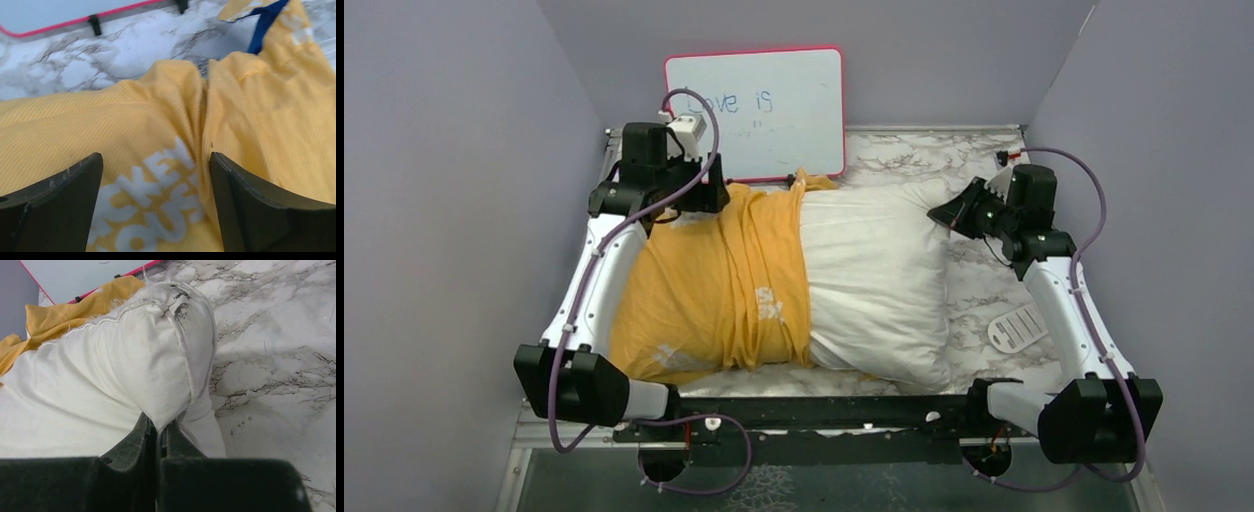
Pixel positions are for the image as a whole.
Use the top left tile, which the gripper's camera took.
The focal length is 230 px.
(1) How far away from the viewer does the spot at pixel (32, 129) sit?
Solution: Looks like 164 mm.
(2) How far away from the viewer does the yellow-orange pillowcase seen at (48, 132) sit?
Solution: Looks like 165 mm.
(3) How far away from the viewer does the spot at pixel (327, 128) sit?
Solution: Looks like 181 mm.
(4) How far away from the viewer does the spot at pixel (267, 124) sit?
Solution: Looks like 183 mm.
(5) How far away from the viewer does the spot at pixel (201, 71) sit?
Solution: Looks like 407 mm.
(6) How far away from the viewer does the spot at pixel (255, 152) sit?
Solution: Looks like 166 mm.
